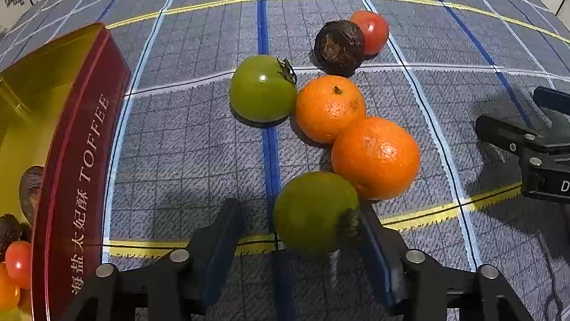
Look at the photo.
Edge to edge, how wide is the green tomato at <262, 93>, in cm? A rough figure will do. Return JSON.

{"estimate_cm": 4}

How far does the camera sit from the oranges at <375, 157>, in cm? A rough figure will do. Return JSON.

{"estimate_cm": 10}

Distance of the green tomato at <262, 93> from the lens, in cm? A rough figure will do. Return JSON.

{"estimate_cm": 13}

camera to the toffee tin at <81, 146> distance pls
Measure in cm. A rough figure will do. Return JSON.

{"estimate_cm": 11}

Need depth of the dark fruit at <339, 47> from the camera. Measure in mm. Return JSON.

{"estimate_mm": 157}

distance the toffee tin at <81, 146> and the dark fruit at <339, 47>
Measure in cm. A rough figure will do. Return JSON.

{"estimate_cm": 16}

